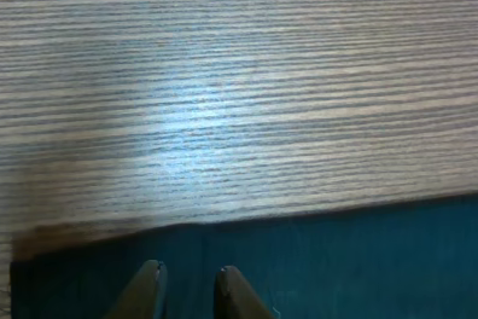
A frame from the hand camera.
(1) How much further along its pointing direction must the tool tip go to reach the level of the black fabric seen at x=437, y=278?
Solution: 85 mm or so.
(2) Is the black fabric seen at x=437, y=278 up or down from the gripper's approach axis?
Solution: Move down.
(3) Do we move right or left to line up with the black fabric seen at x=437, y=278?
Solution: right
